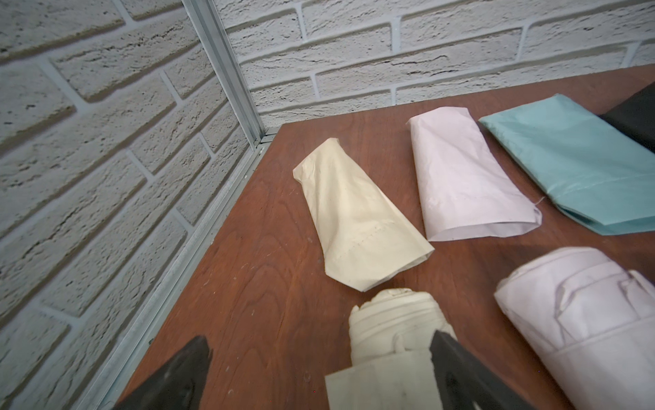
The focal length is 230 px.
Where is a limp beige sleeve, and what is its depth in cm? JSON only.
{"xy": [357, 219], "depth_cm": 20.7}
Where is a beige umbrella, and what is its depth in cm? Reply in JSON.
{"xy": [393, 329], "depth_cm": 12.8}
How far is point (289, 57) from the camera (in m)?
0.413
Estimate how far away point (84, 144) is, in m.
0.235
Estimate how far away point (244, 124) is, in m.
0.473
